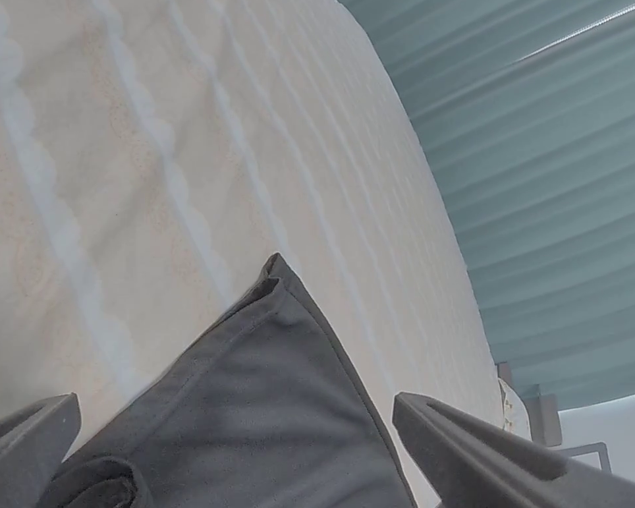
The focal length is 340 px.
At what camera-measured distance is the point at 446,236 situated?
3.364 ft

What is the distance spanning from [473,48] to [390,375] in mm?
1500

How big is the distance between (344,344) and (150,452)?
0.201 metres

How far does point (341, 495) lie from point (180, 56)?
346 millimetres

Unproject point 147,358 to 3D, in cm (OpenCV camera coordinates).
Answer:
(-7.5, 4.9, 13.9)

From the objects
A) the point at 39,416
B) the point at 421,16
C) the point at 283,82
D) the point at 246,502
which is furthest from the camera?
the point at 421,16

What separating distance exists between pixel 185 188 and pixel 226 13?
23.1 centimetres

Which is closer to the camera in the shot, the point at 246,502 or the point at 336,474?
the point at 246,502

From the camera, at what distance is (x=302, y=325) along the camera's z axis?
23.7cm

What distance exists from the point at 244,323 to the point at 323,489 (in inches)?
5.30

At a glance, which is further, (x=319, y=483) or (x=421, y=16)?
(x=421, y=16)

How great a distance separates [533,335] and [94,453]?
1.903 meters

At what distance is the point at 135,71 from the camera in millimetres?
171

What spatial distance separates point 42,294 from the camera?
103 millimetres

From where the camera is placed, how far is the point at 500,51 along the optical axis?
1.274m

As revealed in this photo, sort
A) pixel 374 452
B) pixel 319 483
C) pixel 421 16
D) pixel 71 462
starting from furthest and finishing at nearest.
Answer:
pixel 421 16 > pixel 374 452 > pixel 319 483 > pixel 71 462

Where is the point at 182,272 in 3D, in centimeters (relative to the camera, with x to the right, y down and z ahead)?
(-7.0, 1.0, 17.0)

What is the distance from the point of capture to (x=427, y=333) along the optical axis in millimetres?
542

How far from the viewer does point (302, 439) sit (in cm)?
20.9

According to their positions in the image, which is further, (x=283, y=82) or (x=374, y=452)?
(x=283, y=82)

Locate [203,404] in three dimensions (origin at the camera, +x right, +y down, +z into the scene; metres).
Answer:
(-0.054, 0.075, 0.155)

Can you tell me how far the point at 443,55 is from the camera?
4.473 feet

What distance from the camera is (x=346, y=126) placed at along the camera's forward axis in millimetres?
482
